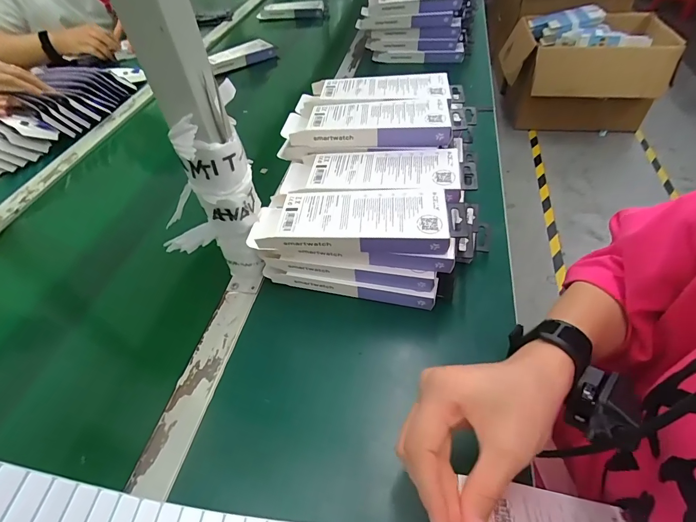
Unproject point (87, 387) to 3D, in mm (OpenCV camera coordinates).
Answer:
(-507, 245, 712)

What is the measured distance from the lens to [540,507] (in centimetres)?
24.4

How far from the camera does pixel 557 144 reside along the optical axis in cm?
180.8

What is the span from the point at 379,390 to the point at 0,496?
0.276 m

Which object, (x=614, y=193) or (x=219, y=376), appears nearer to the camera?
(x=219, y=376)

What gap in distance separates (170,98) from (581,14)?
1967 mm

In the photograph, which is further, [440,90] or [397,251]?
[440,90]

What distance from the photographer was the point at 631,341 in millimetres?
317

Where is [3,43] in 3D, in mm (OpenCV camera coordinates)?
(-849, -535, 905)

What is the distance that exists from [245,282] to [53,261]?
468mm

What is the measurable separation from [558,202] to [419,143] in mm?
1390

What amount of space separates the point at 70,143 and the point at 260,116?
65.4 cm

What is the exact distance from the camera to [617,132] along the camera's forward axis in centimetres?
173.0

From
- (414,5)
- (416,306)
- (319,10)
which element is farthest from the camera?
(319,10)

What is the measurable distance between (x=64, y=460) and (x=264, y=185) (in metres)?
1.078

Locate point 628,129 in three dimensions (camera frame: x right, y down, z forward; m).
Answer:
(1.303, -0.613, 1.706)

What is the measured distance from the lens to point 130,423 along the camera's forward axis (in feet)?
2.412

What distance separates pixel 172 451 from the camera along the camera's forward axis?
13.06 inches

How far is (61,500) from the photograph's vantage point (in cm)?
21.7

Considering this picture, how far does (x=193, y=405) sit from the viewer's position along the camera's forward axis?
0.362 meters

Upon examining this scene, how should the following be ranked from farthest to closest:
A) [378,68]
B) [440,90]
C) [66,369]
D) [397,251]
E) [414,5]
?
[378,68], [414,5], [66,369], [440,90], [397,251]

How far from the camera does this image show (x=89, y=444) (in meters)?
0.689

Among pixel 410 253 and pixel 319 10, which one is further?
pixel 319 10
